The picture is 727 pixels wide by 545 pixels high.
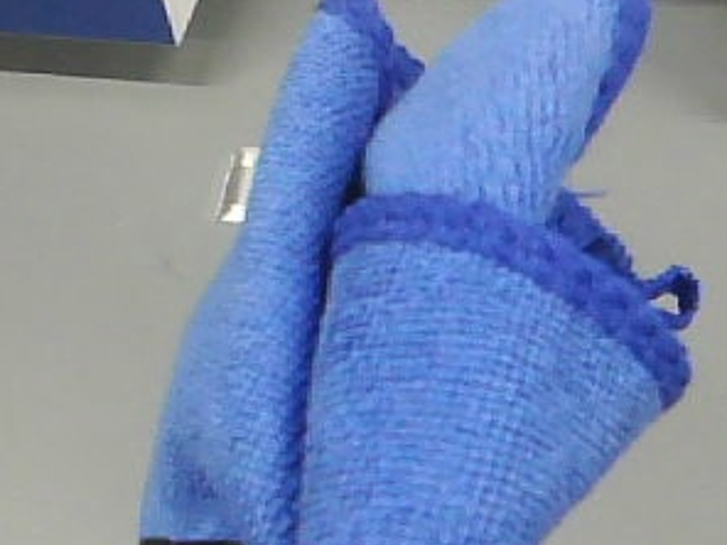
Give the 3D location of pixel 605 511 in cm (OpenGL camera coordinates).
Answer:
(22.3, -22.2, -112.9)

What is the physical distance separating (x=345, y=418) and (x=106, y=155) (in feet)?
4.72

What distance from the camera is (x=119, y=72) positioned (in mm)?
1594

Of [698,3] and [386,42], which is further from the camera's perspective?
[698,3]

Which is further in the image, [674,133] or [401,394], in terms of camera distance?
[674,133]

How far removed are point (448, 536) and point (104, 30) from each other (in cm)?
144.7

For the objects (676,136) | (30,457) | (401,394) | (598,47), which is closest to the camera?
(401,394)

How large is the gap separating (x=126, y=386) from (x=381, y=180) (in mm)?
1191

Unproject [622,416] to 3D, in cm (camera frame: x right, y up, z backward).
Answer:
(2.4, -1.4, -11.6)

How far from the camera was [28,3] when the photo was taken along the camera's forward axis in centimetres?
147.0

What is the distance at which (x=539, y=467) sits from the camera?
10.7 centimetres

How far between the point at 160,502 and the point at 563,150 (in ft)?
0.18

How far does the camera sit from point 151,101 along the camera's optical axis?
1552 mm

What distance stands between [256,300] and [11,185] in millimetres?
1430

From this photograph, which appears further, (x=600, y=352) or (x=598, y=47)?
(x=598, y=47)

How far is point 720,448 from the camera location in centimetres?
116.3

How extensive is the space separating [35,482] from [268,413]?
1.17m

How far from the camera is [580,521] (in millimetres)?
1122

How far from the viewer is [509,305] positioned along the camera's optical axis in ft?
0.36

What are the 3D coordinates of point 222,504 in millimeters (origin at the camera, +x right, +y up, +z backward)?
(-13, -22, -115)

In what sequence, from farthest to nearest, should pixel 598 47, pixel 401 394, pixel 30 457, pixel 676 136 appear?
pixel 676 136
pixel 30 457
pixel 598 47
pixel 401 394

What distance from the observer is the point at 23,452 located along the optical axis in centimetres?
124.2

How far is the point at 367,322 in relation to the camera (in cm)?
11.2
